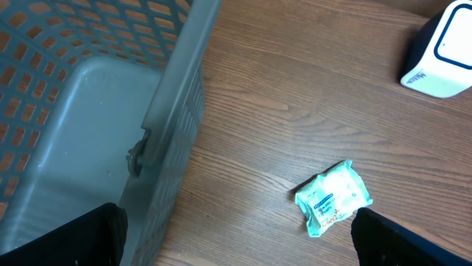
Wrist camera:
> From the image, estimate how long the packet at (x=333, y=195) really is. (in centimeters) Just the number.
10.3
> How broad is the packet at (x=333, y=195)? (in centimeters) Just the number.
7.4
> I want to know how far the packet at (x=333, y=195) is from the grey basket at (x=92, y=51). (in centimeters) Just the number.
44.7
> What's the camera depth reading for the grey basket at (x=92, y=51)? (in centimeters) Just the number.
38.7
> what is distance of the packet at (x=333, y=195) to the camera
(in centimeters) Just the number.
36.7
